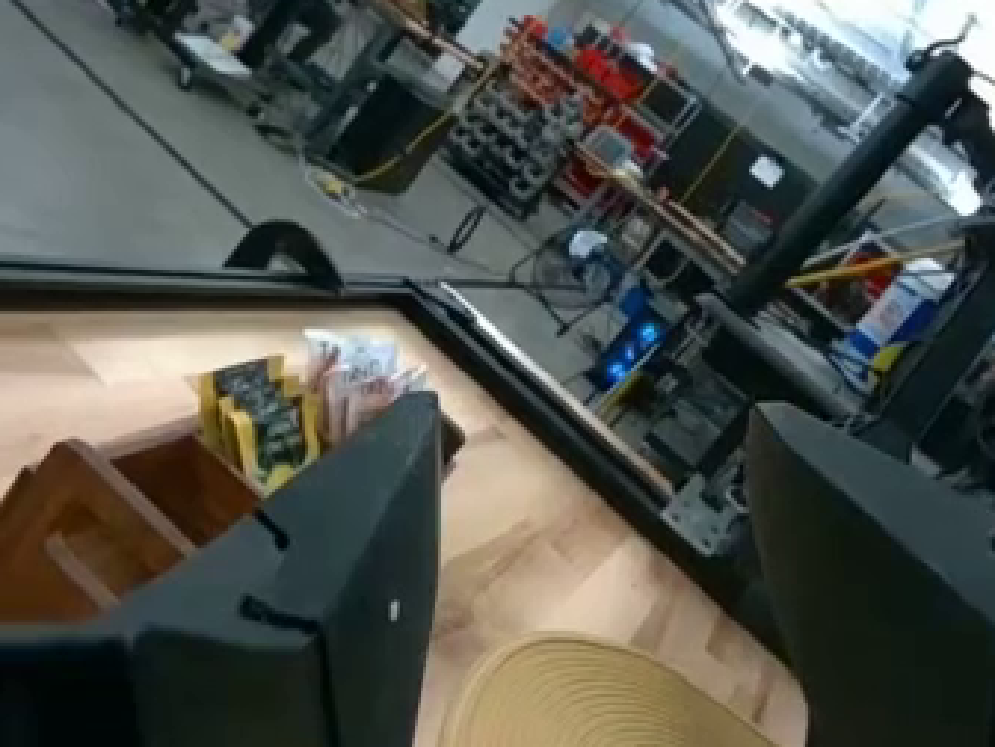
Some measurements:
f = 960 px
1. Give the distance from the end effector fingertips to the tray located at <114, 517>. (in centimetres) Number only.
25.2
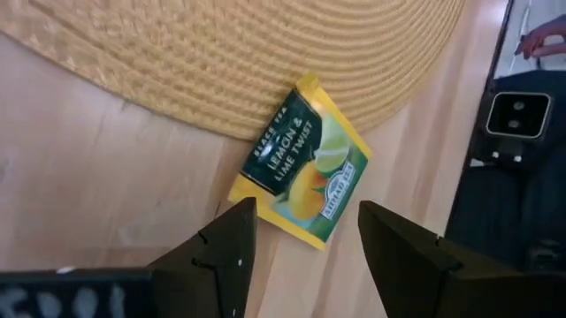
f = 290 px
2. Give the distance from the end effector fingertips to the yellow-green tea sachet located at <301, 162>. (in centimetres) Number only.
2.8
